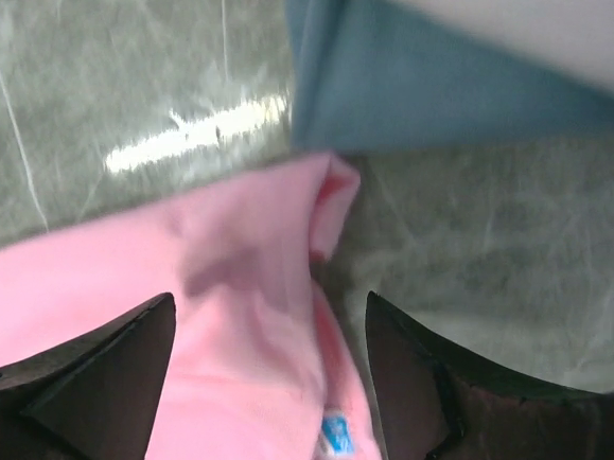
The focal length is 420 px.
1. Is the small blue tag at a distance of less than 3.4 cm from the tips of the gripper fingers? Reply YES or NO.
NO
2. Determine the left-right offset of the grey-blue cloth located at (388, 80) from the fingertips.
Roughly 3.3 cm right.
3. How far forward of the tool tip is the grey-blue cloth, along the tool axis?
About 2.2 cm along the axis.
